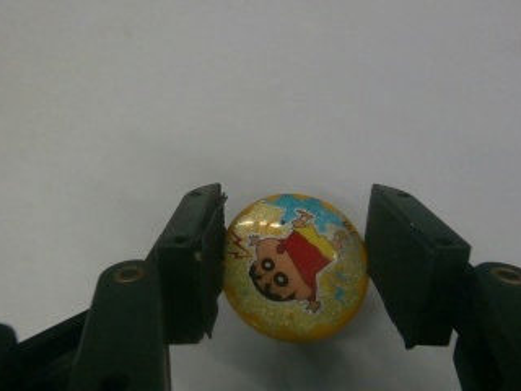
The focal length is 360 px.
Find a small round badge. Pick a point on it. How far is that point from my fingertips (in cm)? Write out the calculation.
Where the fingertips would meet: at (287, 215), depth ≈ 11.2 cm
Small round badge: at (295, 251), depth ≈ 8.7 cm
Forward = object depth - fingertip depth = 8.7 - 11.2 = -2.5 cm
Right of the fingertips ≈ 0.0 cm
Down from the fingertips ≈ 0.7 cm
Distance = √(forward² + right² + down²) = √((-2.5)² + 0.0² + 0.7²) = 2.6 cm
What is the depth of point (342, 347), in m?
0.117
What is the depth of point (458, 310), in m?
0.069
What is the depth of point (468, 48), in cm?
19.4
